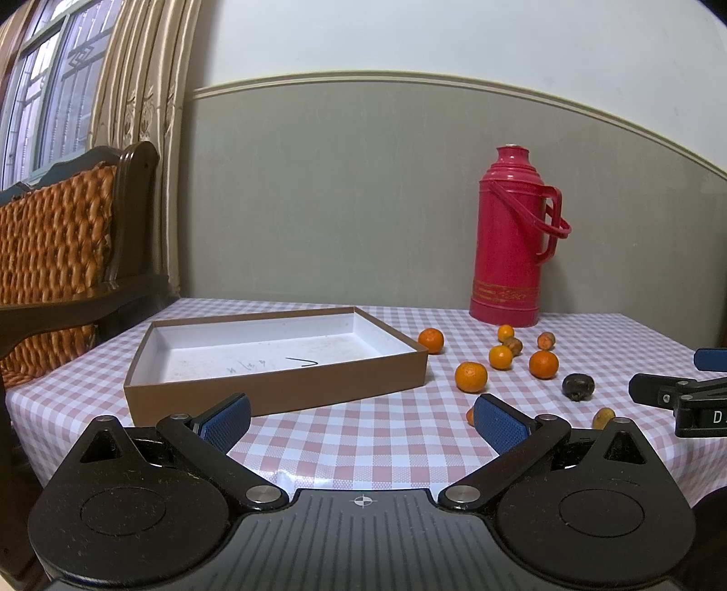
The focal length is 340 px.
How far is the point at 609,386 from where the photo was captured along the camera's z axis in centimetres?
37.0

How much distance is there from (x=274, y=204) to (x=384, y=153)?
0.280m

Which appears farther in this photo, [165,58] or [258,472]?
[165,58]

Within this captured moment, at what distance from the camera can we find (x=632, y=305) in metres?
0.756

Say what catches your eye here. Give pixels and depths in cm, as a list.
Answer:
- yellowish fruit (603,417): 26.6 cm
- shallow brown box (276,386): 31.5 cm
- tall red thermos (510,237): 60.0 cm
- dark fruit (576,386): 33.8 cm

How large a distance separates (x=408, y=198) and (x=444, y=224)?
0.102 metres

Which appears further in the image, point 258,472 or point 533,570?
point 258,472

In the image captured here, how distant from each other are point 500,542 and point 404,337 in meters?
0.394

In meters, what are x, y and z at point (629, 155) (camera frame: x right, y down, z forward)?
(0.748, -0.442, 0.655)

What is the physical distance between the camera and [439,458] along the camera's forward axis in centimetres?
26.1

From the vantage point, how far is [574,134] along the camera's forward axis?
0.662 meters

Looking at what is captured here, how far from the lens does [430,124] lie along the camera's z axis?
0.689m

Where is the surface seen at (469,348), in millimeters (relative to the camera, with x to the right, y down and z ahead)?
(169, 56, 521)

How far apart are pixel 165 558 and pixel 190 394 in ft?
0.898

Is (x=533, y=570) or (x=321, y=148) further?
(x=321, y=148)

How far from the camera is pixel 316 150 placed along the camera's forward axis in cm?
71.9

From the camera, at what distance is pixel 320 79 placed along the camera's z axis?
2.206 feet

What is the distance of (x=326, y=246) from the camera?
0.773 metres
